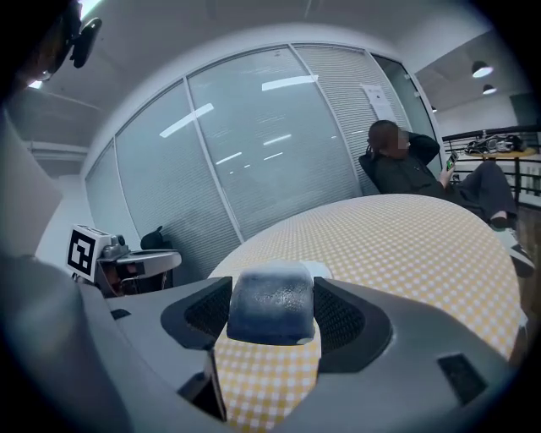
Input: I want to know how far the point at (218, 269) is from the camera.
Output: roughly 51.0 centimeters
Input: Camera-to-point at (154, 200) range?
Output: roughly 92.1 centimeters
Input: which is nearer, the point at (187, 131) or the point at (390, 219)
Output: the point at (390, 219)
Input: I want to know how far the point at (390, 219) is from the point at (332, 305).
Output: roughly 46.6 centimeters
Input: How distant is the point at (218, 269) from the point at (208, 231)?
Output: roughly 58.0 centimeters
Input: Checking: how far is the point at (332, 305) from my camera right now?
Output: roughly 6.4 centimeters
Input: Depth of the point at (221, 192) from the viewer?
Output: roughly 94.2 centimeters
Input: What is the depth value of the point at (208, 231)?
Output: roughly 99.8 centimeters
